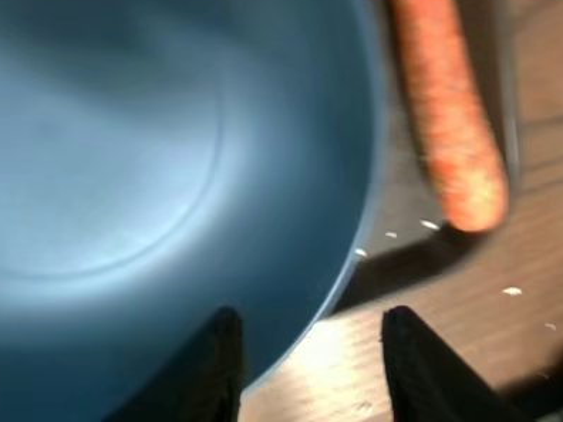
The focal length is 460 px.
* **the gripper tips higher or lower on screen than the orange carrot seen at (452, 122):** lower
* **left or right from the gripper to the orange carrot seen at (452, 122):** right
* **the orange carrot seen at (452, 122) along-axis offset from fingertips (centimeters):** 8.5
